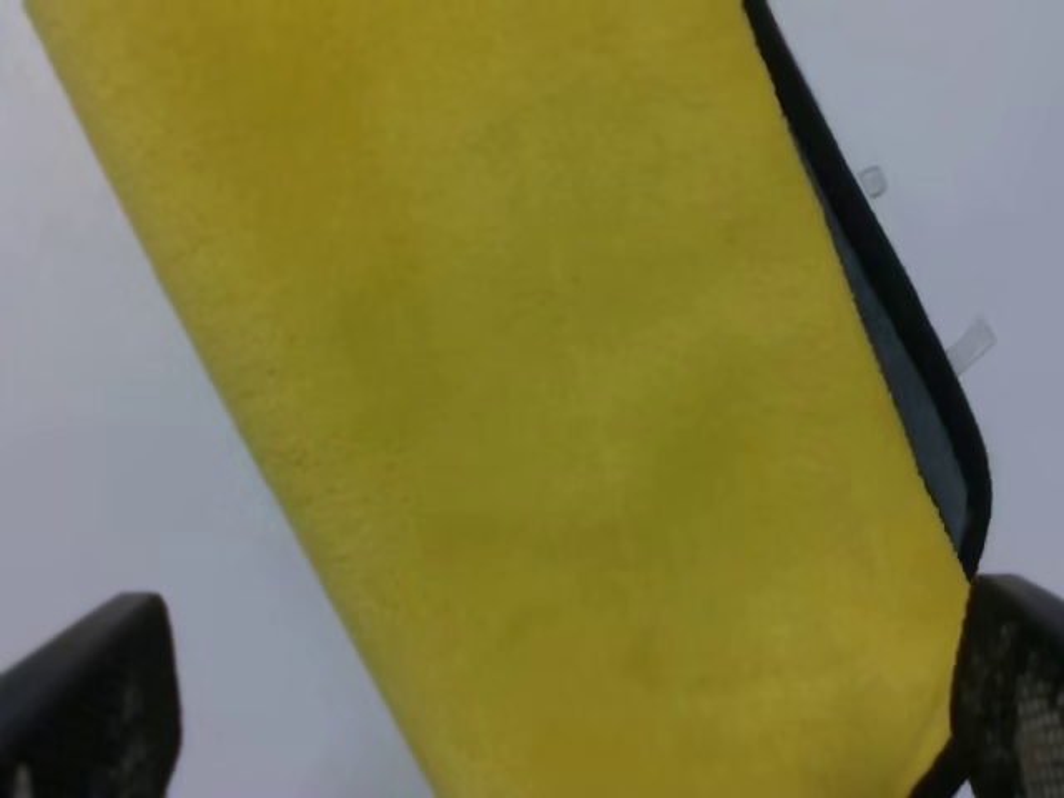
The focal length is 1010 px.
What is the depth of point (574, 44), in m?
0.21
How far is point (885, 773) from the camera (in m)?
0.21
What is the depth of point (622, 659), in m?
0.21
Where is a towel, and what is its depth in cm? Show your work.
Pixel: (492, 256)
Edge pixels: (266, 476), (834, 254)
Size in the image = √((834 − 266)² + (476 − 254)²) = 610 px
True size ≈ 12.8 cm
Distance = focal length × true size ÷ size in the image = 1010 × 12.8 ÷ 610 = 21.2 cm
